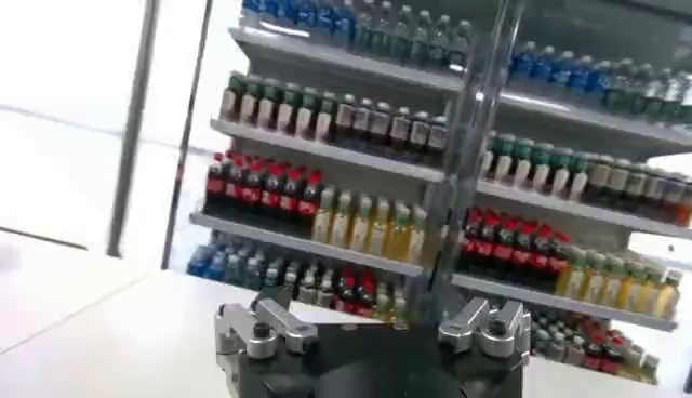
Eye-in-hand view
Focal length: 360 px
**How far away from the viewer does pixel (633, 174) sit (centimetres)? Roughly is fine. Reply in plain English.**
From where the picture was taken, pixel (633, 174) is about 133 centimetres away.

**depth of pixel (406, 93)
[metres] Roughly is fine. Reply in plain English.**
Looking through the camera, pixel (406, 93) is about 1.54 metres away.

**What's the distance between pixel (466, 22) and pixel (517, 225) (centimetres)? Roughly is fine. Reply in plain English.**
A string stretched from pixel (466, 22) to pixel (517, 225) would measure 82 centimetres.

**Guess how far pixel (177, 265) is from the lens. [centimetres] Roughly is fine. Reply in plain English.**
From the lens, pixel (177, 265) is about 165 centimetres away.

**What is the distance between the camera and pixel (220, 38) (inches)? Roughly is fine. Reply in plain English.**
Seen from the camera, pixel (220, 38) lies at a depth of 68 inches.

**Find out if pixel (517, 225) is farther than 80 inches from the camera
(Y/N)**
N

